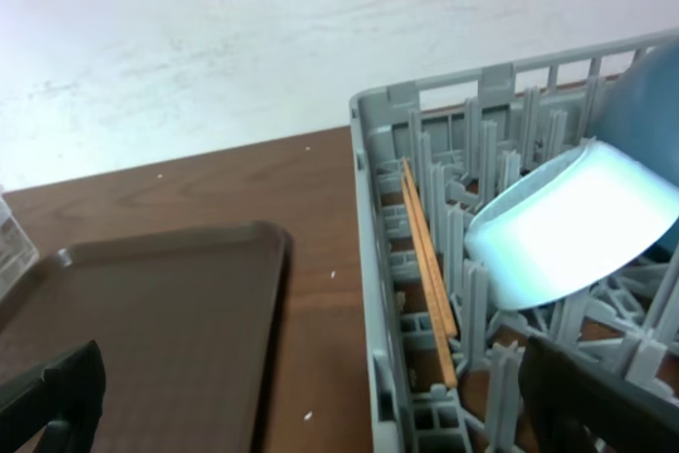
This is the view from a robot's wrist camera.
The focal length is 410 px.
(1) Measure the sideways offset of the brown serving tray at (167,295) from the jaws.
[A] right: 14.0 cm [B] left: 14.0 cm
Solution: [B] left: 14.0 cm
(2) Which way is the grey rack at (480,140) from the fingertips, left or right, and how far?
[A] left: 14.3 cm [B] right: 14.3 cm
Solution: [B] right: 14.3 cm
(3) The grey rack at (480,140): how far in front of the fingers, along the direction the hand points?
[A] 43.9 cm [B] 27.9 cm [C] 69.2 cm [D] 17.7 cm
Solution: [B] 27.9 cm
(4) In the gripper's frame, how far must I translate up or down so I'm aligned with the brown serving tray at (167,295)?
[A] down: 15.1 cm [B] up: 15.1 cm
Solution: [A] down: 15.1 cm
